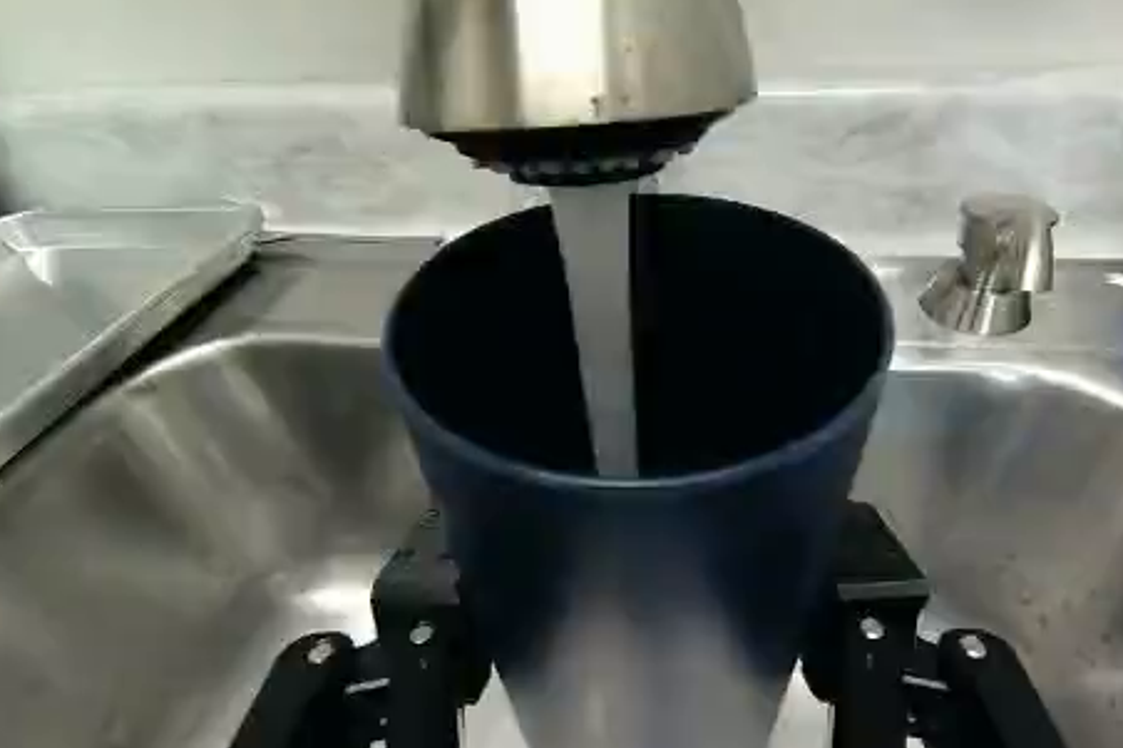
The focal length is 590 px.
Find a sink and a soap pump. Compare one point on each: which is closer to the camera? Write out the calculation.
Sink: pixel (145, 577), depth ≈ 32.0 cm
Soap pump: pixel (990, 262), depth ≈ 28.3 cm
Depths: 28.3 < 32.0
Closer to the camera: soap pump
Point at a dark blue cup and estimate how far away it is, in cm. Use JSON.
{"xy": [634, 540], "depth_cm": 7.2}
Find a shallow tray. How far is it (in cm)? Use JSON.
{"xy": [11, 336], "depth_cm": 35.1}
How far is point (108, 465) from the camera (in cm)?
29.8
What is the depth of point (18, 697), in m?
0.263
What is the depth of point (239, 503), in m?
0.363
